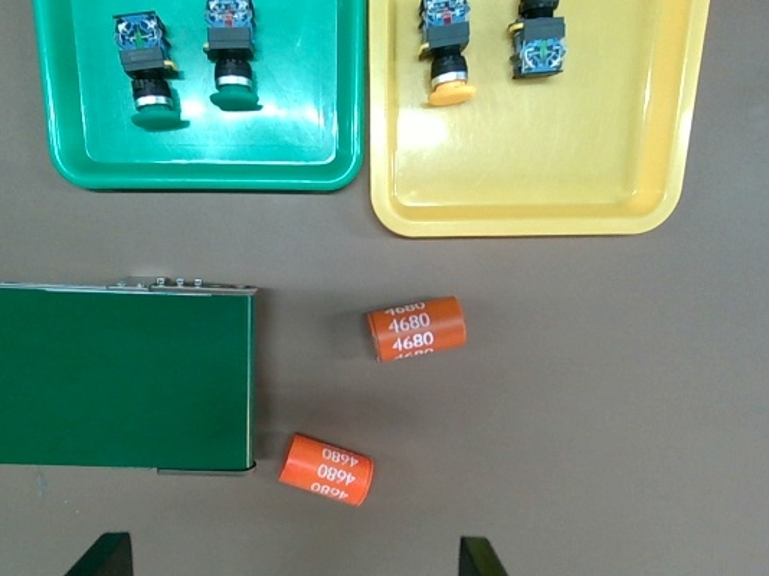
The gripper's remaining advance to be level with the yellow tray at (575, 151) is 0.34 meters.
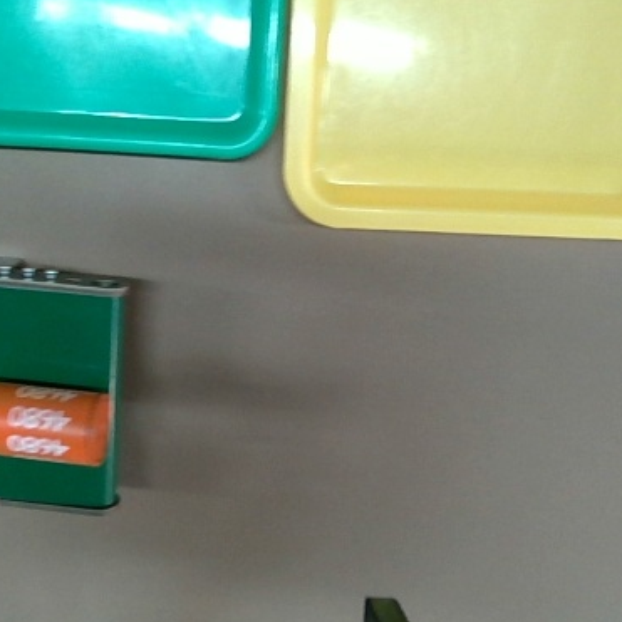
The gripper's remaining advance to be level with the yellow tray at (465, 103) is 0.26 meters.
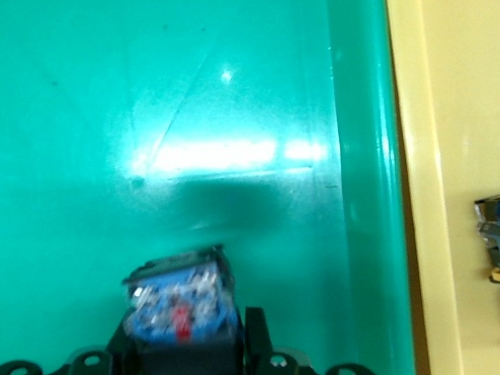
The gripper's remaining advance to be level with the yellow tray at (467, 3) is 0.05 meters.
